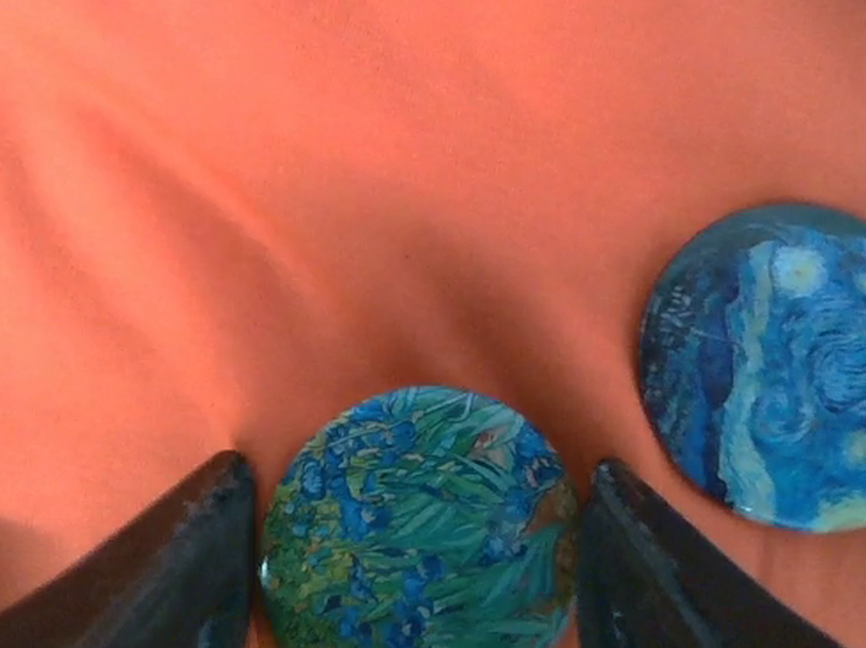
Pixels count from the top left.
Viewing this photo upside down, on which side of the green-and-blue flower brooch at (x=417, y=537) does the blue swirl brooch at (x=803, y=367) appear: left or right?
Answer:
Left
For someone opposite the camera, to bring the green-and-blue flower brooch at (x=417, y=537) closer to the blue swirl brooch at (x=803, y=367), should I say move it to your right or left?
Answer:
Left
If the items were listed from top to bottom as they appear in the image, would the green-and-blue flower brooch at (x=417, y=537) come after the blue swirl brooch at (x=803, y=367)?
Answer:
Yes
